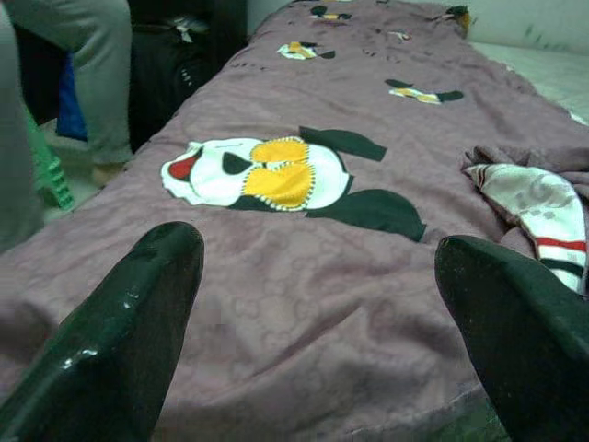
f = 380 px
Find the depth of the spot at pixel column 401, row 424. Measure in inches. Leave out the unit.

6.8

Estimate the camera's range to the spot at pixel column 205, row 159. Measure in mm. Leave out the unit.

390

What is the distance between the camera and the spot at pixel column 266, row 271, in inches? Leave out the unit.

9.0

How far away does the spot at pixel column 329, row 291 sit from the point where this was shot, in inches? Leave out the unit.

8.7

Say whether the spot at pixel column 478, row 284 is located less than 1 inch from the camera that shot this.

nope

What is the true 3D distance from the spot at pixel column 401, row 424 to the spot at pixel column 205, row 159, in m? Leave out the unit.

0.305

